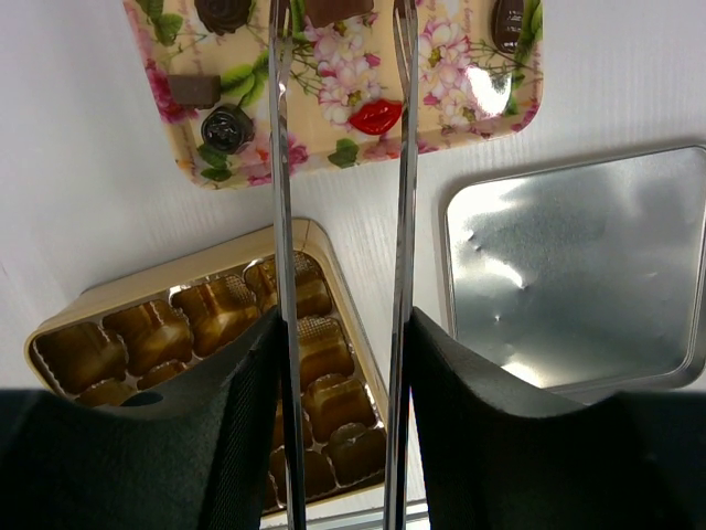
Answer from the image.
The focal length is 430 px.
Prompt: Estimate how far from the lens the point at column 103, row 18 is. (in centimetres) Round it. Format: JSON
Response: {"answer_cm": 23}

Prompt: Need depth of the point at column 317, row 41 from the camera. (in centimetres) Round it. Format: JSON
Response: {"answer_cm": 24}

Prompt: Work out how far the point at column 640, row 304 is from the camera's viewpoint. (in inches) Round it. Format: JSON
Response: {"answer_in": 12}

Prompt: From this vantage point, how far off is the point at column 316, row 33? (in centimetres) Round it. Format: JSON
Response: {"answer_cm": 24}

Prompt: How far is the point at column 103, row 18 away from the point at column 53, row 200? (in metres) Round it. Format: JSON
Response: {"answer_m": 0.11}

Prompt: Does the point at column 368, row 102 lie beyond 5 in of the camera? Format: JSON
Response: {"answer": true}

